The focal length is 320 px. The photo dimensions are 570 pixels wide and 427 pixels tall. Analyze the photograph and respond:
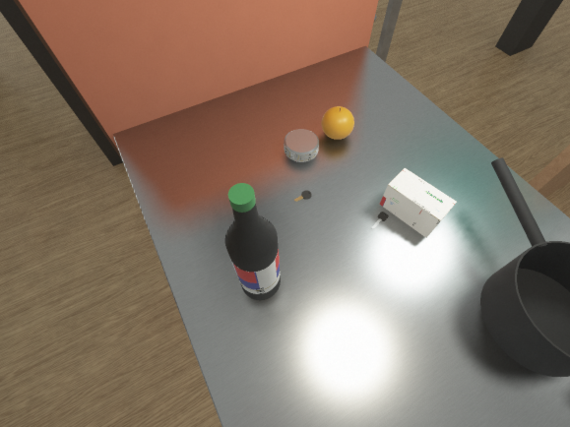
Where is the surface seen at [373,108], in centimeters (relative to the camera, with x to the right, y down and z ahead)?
(24.6, -29.0, 87.4)

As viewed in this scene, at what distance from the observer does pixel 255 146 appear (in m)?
0.81

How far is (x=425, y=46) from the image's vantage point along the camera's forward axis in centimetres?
236.3

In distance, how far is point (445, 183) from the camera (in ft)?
2.43

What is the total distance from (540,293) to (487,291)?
0.383 feet

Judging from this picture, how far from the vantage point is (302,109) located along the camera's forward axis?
0.87 metres

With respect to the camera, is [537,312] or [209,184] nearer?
[537,312]

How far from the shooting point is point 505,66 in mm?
2233

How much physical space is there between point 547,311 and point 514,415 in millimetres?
201

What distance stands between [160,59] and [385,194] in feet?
1.97

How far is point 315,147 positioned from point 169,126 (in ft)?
1.29

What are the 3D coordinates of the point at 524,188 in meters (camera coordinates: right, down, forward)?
(0.557, -0.059, 0.732)

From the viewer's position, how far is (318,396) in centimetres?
52.9

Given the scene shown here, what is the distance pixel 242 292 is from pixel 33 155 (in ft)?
6.18

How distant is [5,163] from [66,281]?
897mm

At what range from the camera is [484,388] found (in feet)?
1.74

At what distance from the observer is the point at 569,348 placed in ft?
1.82

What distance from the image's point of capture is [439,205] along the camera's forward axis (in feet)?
2.04

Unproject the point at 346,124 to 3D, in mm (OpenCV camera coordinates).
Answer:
(147, -214, 758)
